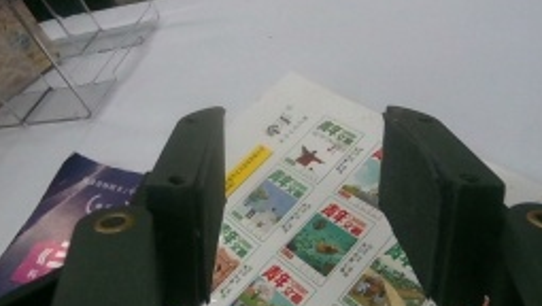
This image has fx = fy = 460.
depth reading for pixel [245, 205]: 21.6 cm.
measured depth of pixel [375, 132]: 22.3 cm.
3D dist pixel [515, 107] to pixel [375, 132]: 7.8 cm.
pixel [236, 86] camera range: 33.2 cm.
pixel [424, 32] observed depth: 30.5 cm.
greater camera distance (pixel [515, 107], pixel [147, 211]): Pixel [515, 107].
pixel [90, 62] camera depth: 43.4 cm.
